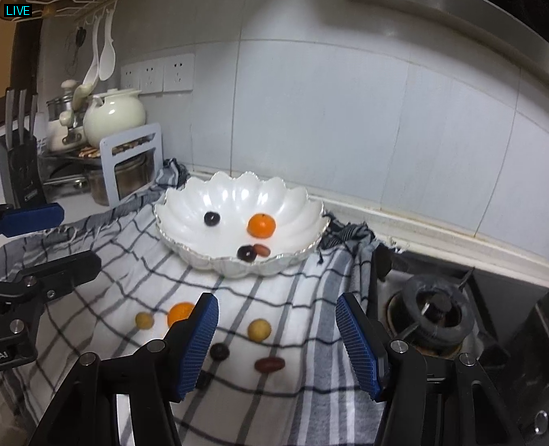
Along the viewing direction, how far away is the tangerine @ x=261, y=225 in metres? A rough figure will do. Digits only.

0.42

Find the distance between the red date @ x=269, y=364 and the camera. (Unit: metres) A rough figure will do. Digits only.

0.23

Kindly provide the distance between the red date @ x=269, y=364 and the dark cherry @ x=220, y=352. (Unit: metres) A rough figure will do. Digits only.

0.05

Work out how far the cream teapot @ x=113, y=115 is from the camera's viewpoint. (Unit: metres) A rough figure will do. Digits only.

0.42

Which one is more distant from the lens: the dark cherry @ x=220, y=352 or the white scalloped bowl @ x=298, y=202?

white scalloped bowl

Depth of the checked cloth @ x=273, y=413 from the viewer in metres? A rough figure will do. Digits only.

0.19

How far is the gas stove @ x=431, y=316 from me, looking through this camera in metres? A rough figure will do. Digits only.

0.26

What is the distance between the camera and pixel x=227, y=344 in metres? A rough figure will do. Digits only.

0.26

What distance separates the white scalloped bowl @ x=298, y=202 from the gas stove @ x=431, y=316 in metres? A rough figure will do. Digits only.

0.32

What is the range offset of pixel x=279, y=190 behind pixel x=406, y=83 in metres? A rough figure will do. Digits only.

0.15

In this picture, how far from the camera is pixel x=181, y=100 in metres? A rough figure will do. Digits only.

0.51

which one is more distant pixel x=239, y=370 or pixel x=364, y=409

pixel x=239, y=370

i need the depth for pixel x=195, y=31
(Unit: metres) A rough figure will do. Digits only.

0.41

